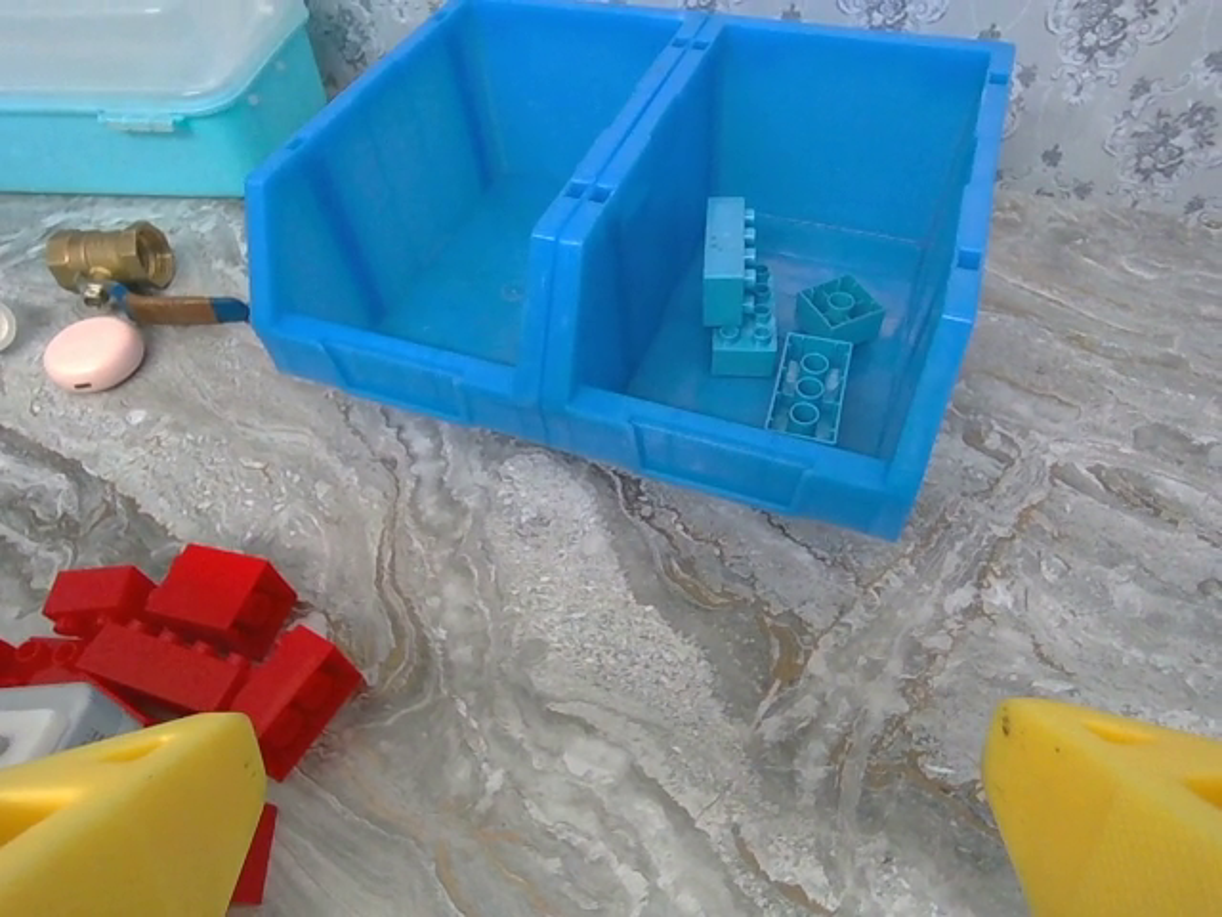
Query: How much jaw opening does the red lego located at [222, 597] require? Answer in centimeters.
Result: 3
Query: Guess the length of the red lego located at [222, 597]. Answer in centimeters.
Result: 5
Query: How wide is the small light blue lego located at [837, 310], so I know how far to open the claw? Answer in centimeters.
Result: 4
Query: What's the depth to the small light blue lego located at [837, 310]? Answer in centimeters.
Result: 38
